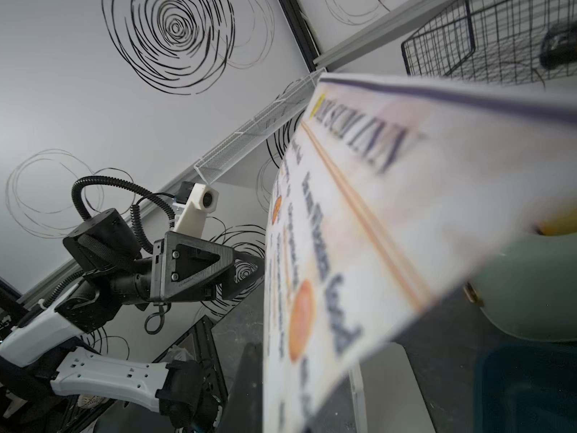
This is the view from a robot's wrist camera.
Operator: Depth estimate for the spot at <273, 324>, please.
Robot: The depth is 8.5 centimetres.
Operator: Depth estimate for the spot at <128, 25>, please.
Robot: The depth is 54.0 centimetres.
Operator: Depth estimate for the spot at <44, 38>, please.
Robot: The depth is 47.5 centimetres.
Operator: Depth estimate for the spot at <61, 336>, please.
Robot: The depth is 34.7 centimetres.
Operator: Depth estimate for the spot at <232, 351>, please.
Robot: The depth is 61.9 centimetres.
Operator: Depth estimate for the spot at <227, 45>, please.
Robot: The depth is 65.0 centimetres.
